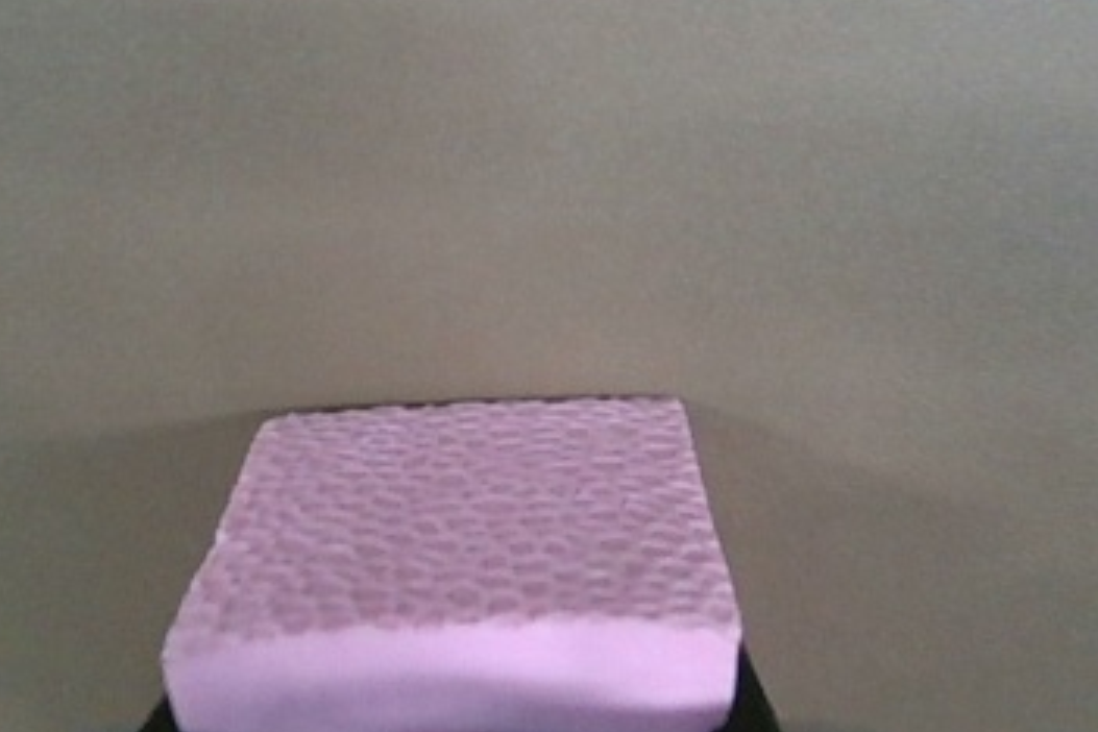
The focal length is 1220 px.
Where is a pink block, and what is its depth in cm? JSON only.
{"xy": [448, 658], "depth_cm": 11.7}
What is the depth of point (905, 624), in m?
0.187
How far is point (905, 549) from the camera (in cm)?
18.4
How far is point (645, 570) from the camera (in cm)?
12.8
